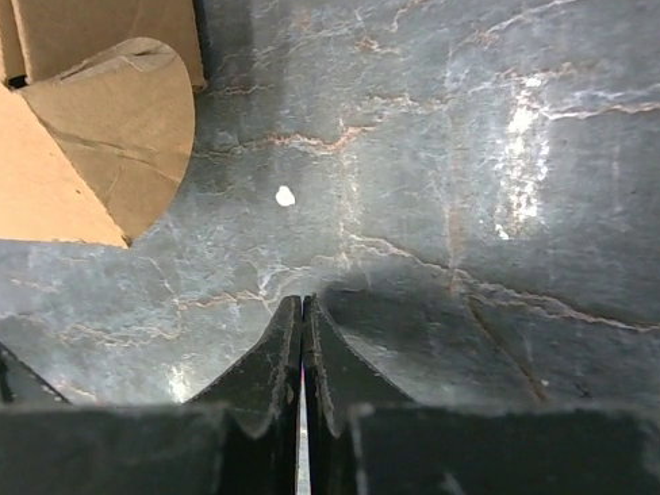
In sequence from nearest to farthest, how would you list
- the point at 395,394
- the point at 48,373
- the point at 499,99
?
1. the point at 395,394
2. the point at 499,99
3. the point at 48,373

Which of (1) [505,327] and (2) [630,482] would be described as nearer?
(2) [630,482]

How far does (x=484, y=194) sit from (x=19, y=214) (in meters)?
0.154

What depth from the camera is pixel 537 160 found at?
0.105 metres

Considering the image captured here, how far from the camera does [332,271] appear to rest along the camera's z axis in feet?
0.483

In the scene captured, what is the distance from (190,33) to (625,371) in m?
0.142

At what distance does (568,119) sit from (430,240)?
3.9cm

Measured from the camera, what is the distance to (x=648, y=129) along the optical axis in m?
0.092

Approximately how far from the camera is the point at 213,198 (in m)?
0.175

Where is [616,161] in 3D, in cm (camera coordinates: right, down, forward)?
(5.1, -1.5, 9.6)

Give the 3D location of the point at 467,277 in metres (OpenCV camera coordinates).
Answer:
(0.031, 0.007, 0.120)

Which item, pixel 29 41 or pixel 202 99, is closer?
pixel 29 41

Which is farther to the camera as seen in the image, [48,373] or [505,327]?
[48,373]

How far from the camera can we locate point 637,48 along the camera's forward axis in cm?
9.0

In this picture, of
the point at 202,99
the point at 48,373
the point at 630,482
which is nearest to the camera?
the point at 630,482

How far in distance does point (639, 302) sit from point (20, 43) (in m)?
0.143

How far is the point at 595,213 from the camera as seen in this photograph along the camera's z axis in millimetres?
100

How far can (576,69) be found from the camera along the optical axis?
9.7 cm

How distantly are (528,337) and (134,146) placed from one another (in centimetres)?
10.5

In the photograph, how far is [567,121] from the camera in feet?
0.327

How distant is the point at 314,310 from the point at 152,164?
0.190ft

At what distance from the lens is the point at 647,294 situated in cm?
9.7

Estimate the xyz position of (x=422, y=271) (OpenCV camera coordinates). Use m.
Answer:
(0.022, 0.006, 0.128)
